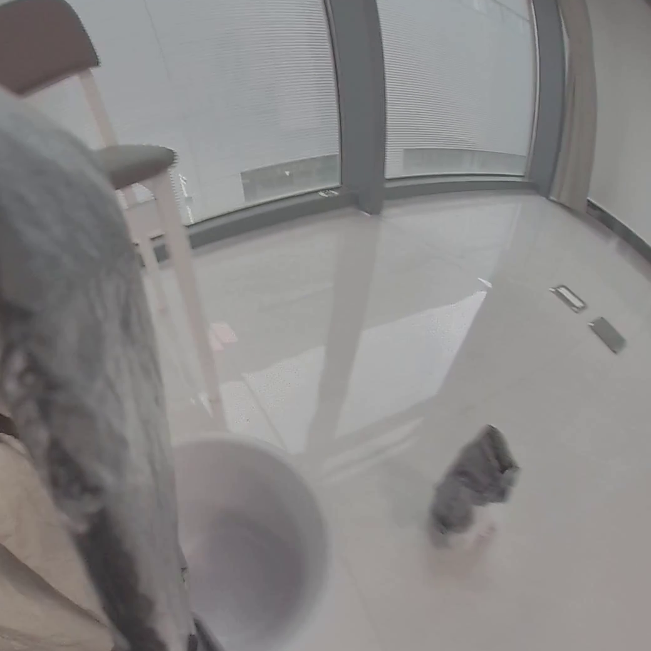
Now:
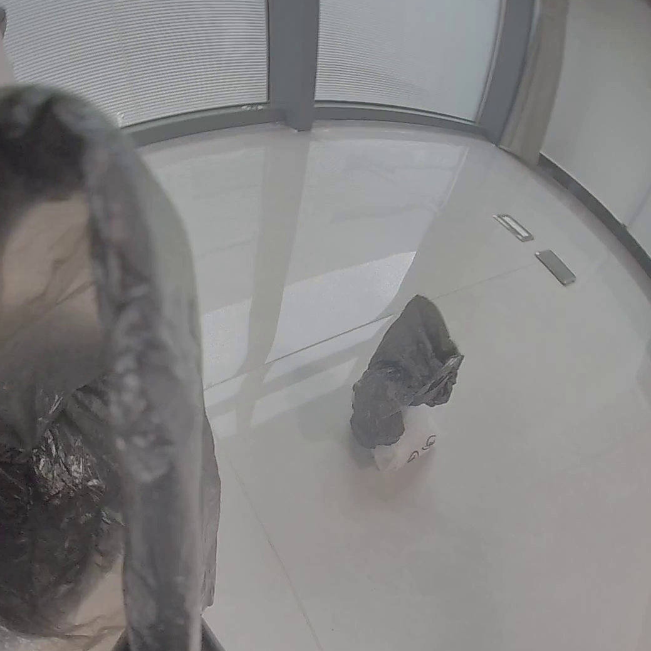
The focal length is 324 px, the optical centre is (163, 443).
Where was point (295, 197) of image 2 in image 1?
[372, 291]
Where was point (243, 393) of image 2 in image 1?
[344, 487]
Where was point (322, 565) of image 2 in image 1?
[408, 628]
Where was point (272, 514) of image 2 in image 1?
[369, 587]
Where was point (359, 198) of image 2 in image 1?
[428, 287]
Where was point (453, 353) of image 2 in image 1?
[512, 466]
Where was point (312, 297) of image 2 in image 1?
[396, 397]
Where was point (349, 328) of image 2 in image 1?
[427, 425]
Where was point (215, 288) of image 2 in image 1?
[314, 389]
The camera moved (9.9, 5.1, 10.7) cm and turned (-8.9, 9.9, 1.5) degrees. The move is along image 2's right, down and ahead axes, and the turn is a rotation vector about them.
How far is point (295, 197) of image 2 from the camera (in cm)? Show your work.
Match in image 1: (372, 291)
Lens distortion: too large to triangulate
Estimated depth ≈ 59.5 cm
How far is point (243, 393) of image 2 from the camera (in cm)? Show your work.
Match in image 1: (344, 487)
Lens distortion: too large to triangulate
Estimated depth ≈ 41.7 cm
